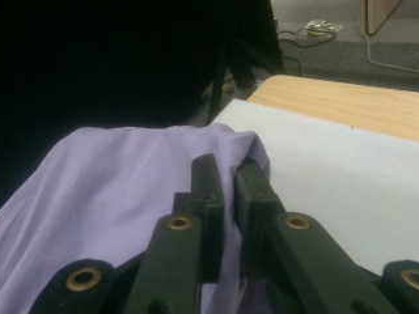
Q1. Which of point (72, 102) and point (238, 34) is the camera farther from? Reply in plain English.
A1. That would be point (238, 34).

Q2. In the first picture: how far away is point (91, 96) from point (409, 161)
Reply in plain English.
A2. I'd say 1.023 m.

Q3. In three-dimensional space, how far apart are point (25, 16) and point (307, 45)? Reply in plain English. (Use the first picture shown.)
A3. ~1.441 m

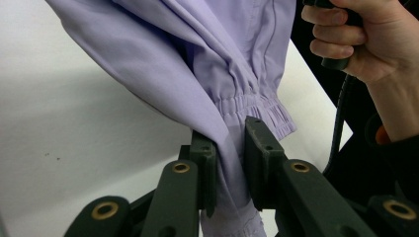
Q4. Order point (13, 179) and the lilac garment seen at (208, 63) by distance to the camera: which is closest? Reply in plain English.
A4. Looks like the lilac garment seen at (208, 63).

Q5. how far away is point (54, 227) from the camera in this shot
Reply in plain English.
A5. The camera is 0.162 m from point (54, 227).

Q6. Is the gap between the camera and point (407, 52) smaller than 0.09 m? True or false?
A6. false

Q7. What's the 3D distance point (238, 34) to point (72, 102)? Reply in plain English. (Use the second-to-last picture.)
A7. Close to 0.820 m.

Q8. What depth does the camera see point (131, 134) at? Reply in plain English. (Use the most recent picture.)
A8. I'd say 0.226 m.

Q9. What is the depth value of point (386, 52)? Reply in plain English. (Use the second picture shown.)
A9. It's 0.209 m away.

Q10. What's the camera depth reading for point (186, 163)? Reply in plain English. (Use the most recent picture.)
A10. About 0.073 m from the camera.

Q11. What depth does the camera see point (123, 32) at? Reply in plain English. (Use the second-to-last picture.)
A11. I'd estimate 1.051 m.

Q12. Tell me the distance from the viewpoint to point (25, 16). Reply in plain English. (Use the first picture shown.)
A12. It's about 0.811 m away.

